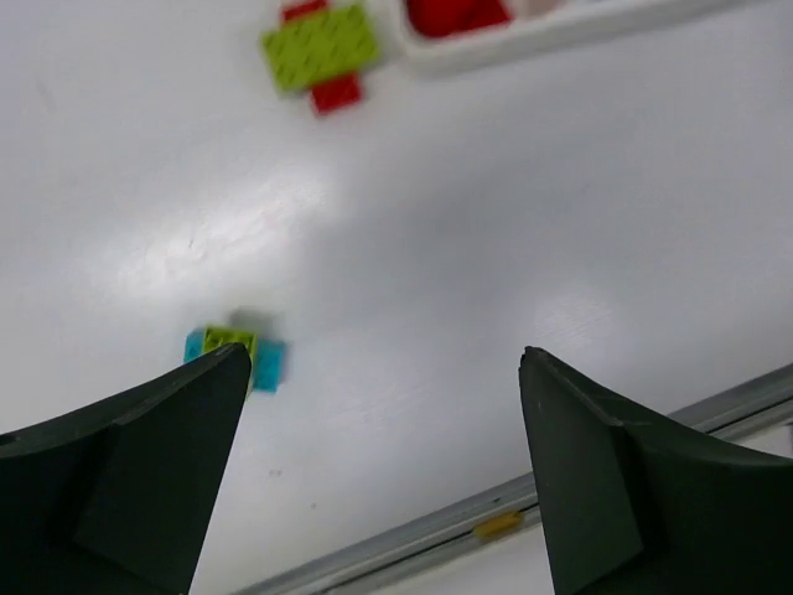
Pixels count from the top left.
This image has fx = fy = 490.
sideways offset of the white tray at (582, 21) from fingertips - Right: 9.8 centimeters.
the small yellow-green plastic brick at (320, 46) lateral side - Left.
